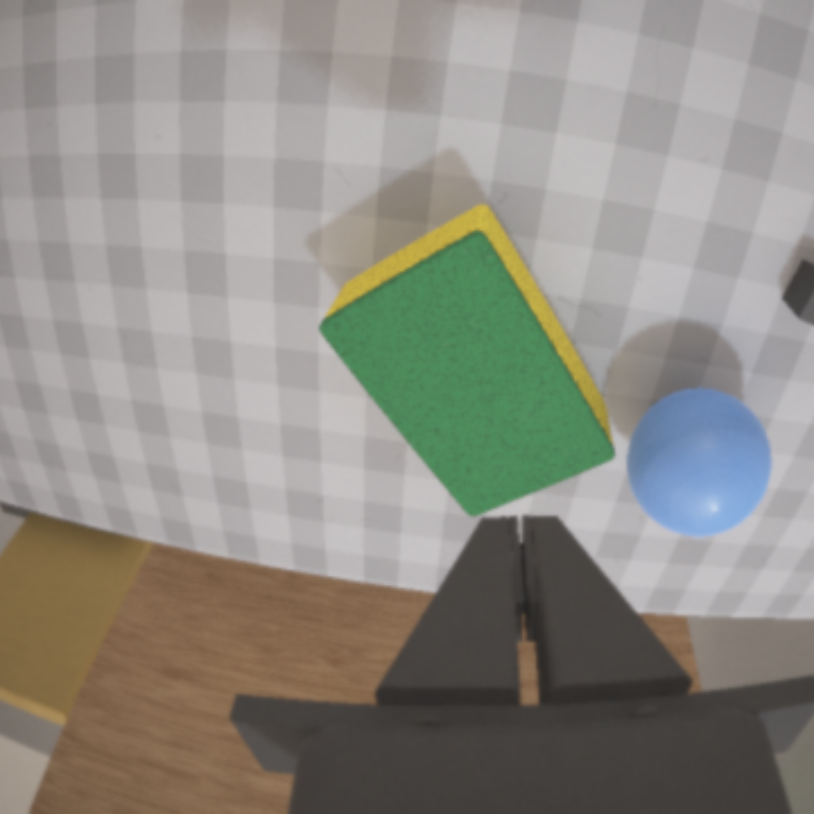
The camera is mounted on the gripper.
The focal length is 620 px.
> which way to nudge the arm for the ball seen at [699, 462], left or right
With respect to the fingers, the ball seen at [699, 462] is located on the right.
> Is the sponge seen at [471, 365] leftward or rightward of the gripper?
The sponge seen at [471, 365] lies to the gripper's left.
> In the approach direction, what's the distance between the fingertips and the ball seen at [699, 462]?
The forward offset of the ball seen at [699, 462] from the gripper's fingertips along the approach axis is 0.082 m.
